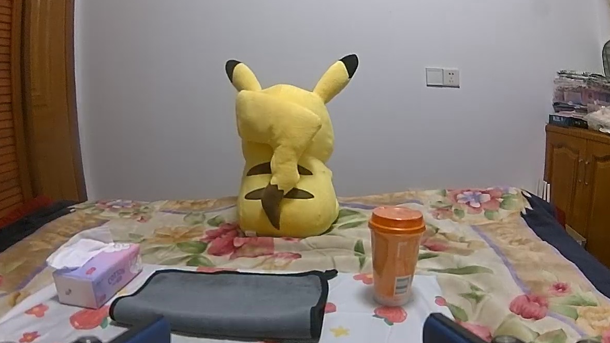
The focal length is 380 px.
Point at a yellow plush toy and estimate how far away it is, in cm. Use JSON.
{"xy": [284, 124], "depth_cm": 80.8}
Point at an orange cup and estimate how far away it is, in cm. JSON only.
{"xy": [398, 229], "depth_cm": 50.7}
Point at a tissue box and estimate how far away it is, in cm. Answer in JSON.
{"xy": [90, 285], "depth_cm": 52.7}
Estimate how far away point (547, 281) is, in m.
0.61
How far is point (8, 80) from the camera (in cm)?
83.4
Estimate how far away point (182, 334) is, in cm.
48.7
